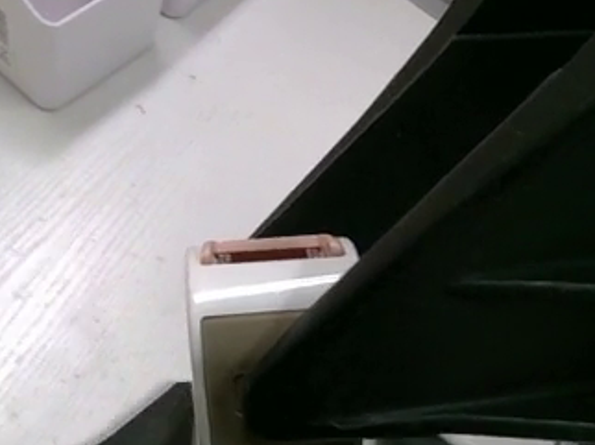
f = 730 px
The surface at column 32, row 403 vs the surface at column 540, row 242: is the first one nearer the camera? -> No
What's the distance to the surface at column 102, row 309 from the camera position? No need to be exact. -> ~38 cm
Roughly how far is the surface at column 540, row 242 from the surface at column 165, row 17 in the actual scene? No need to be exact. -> ~43 cm
